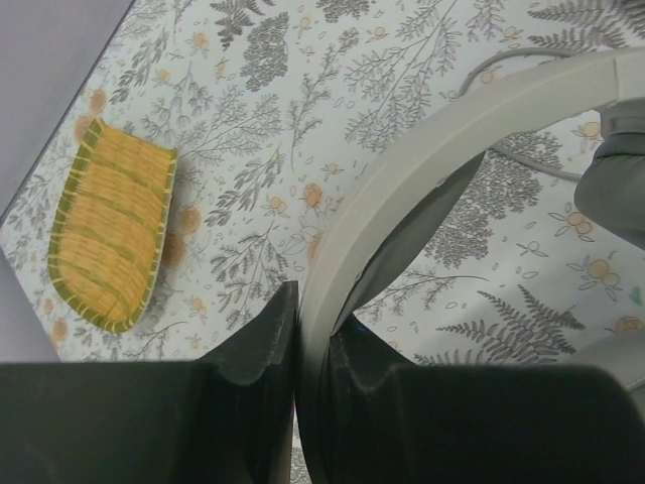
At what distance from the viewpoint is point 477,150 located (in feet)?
0.294

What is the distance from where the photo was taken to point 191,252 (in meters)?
0.413

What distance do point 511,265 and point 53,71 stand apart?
21.41 inches

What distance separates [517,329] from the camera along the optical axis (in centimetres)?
28.7

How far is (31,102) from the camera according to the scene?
0.484 meters

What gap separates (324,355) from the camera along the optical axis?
102mm

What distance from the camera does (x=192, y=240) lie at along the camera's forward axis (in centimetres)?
41.2

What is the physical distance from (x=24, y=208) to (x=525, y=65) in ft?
2.012

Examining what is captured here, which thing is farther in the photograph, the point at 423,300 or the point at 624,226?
the point at 423,300

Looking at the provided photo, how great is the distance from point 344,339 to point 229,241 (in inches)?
12.46

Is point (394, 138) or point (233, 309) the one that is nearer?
point (394, 138)

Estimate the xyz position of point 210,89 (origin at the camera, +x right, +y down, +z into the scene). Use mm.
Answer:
(-106, -159, 399)

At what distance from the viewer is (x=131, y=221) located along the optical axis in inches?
17.28

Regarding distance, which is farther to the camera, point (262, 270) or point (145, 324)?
point (145, 324)

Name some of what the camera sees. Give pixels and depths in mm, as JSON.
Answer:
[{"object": "grey earcup", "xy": [616, 193], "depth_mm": 119}]

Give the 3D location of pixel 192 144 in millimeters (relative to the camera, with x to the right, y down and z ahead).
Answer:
(-127, -105, 410)

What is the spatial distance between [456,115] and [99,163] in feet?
1.438

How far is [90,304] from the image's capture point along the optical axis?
444 mm
